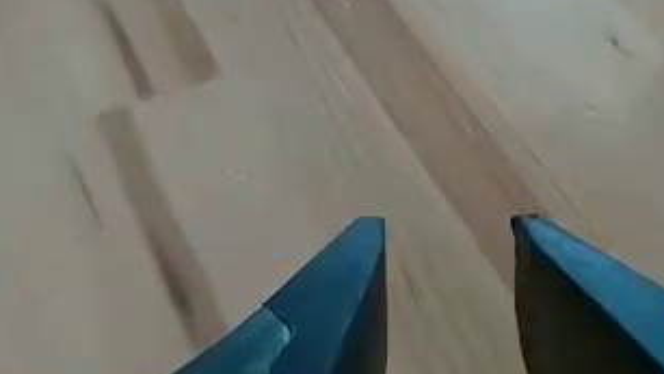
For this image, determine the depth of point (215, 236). That's 200 millimetres.
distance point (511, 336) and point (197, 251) I get 90 millimetres.
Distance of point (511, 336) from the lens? About 197 millimetres from the camera.
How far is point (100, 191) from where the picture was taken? Around 202 millimetres.
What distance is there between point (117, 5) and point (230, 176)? They're about 78 millimetres apart.
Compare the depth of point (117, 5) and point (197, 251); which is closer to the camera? Closer: point (197, 251)
